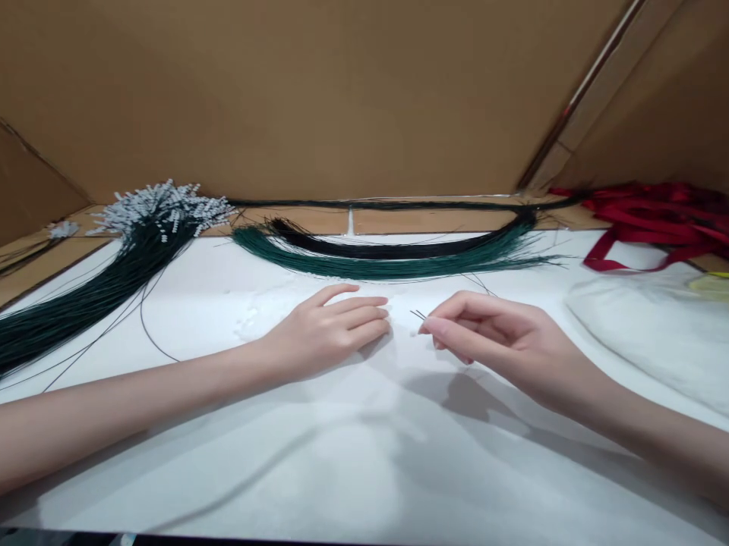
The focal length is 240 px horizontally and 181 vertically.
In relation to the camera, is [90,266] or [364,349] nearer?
[364,349]

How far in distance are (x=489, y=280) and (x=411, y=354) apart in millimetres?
164

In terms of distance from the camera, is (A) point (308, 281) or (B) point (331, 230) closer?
(A) point (308, 281)

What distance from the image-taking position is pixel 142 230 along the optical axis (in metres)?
0.355

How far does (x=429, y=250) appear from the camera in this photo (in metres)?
0.369

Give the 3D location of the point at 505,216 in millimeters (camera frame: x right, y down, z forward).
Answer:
(245, -132, 450)

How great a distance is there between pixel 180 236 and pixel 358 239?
0.987ft

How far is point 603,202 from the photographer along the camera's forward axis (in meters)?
0.467

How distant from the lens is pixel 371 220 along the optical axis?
443mm

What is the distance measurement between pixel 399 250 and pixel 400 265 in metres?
0.046

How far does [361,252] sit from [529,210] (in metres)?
0.320

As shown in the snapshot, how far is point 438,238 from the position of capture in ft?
1.307

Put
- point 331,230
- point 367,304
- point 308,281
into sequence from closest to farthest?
point 367,304 → point 308,281 → point 331,230

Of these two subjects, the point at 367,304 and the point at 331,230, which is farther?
the point at 331,230

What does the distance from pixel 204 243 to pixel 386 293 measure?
328mm

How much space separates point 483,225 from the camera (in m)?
0.424

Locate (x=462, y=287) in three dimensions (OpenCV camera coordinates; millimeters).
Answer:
(118, 24, 304)

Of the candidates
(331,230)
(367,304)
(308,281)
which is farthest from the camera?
(331,230)

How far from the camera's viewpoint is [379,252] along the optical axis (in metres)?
0.363

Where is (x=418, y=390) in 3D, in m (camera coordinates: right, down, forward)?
(0.045, 0.133, 0.204)

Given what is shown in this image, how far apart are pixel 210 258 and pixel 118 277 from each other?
0.112 meters

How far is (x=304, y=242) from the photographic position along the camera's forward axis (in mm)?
381

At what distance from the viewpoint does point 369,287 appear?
0.993 feet
